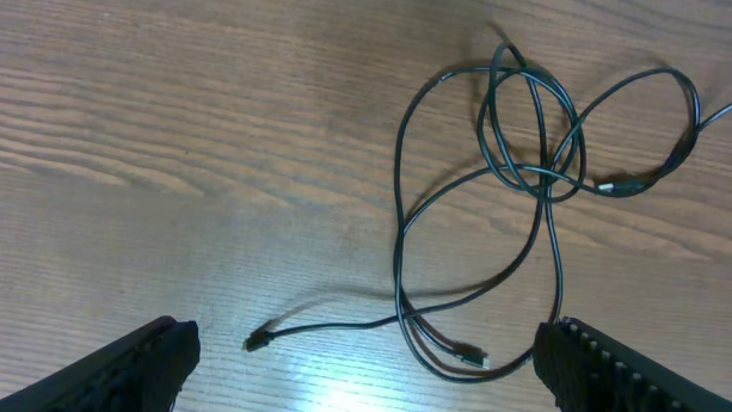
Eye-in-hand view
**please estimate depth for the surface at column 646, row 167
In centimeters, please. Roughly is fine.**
34 centimeters.

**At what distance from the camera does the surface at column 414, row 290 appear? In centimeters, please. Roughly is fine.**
Its depth is about 33 centimeters.

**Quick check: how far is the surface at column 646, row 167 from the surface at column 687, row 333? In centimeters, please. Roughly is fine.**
It comes to 16 centimeters.

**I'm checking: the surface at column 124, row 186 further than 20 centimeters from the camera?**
yes

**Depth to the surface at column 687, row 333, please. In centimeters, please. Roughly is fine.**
Around 34 centimeters.

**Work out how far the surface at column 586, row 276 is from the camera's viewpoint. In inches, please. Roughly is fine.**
Somewhere near 13 inches.

